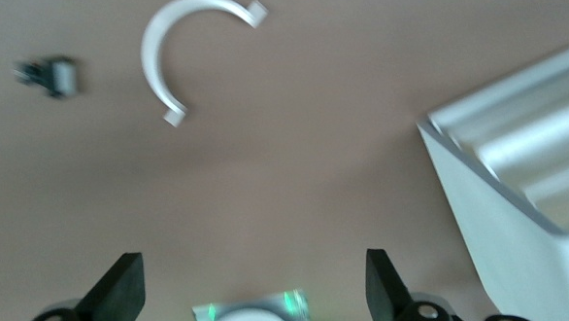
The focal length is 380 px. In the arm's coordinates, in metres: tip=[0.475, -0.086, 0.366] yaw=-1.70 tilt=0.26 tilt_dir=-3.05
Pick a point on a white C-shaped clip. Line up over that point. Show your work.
White C-shaped clip: pixel (182, 7)
Spot straight below the gripper: (256, 70)
Gap right in the picture ~ -0.091 m
Gap up in the picture ~ 0.087 m
Picture right, in the arm's axes = (cos(yaw), sin(yaw)) = (cos(-1.70), sin(-1.70)) = (-0.129, -0.992)
Picture up, in the arm's axes = (-sin(yaw), cos(yaw)) = (0.992, -0.129)
Move = gap right * picture right + gap up * picture up = -0.091 * (-0.129, -0.992) + 0.087 * (0.992, -0.129) = (0.098, 0.079) m
Target = tip + move = (0.475, -0.086) + (0.098, 0.079) = (0.573, -0.007) m
Length of the move = sqrt(0.098**2 + 0.079**2) = 0.126 m
Lined up before moving (within 0.02 m)? 0.126 >= 0.02, so no
